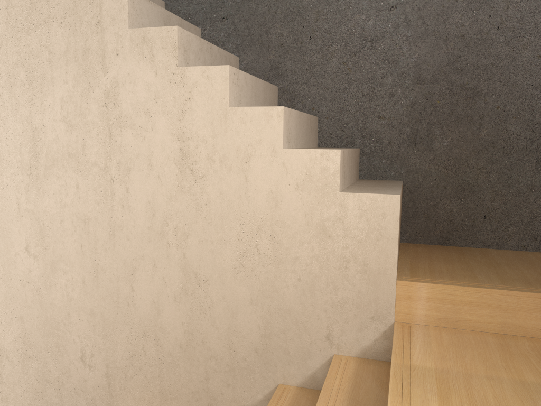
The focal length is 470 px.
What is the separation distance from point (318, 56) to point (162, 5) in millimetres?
1053

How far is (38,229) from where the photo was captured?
245 centimetres

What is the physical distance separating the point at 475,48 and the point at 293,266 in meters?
1.54

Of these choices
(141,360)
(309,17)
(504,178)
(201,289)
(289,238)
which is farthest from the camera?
(309,17)

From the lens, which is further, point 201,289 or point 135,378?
point 135,378

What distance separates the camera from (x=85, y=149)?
2316 mm

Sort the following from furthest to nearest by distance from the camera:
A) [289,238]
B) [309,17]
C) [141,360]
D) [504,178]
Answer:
[309,17]
[504,178]
[141,360]
[289,238]

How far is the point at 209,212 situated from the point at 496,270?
1.34 m

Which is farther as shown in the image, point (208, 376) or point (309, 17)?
point (309, 17)

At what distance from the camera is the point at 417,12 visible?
255 cm

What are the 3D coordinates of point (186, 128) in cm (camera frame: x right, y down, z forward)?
(-39, -34, 215)

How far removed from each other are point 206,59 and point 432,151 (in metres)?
1.33

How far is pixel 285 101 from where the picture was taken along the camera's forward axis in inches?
111

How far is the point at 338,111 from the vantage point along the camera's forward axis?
273 centimetres

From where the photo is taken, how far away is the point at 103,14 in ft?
7.22

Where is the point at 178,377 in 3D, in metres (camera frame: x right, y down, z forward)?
(-0.45, 0.86, 2.32)

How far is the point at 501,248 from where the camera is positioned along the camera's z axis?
2572mm

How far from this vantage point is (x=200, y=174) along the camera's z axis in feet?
7.07

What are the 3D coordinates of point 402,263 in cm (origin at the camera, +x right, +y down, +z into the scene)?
(63, 29, 224)

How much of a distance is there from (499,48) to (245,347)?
2.01 metres

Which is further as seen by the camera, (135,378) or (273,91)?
(273,91)

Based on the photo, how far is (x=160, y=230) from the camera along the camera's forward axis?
2249mm

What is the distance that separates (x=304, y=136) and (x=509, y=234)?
1244 millimetres
